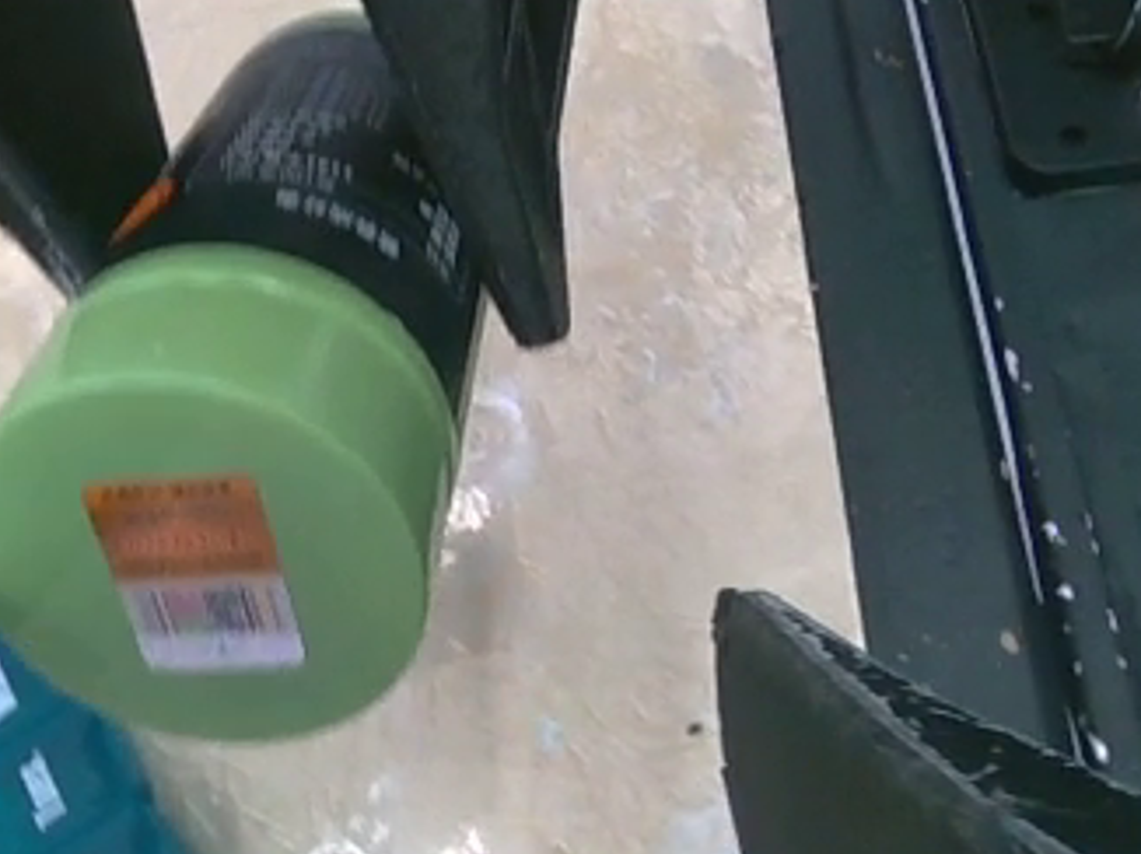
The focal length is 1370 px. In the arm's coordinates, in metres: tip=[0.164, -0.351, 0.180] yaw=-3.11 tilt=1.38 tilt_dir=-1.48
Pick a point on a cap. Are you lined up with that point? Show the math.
Cap: at (208, 519)
Spot straight below the gripper: (335, 631)
Gap right in the picture ~ -0.007 m
Gap up in the picture ~ 0.004 m
Picture right, in the arm's axes = (cos(yaw), sin(yaw)) = (cos(-3.11), sin(-3.11)) = (-1.000, -0.032)
Picture up, in the arm's axes = (-sin(yaw), cos(yaw)) = (0.032, -1.000)
Move = gap right * picture right + gap up * picture up = -0.007 * (-1.000, -0.032) + 0.004 * (0.032, -1.000) = (0.007, -0.004) m
Goal = tip + move = (0.164, -0.351) + (0.007, -0.004) = (0.171, -0.355) m
Distance to move = sqrt(0.007**2 + (-0.004)**2) = 0.008 m
Lined up (within 0.02 m)? 0.008 < 0.02, so yes
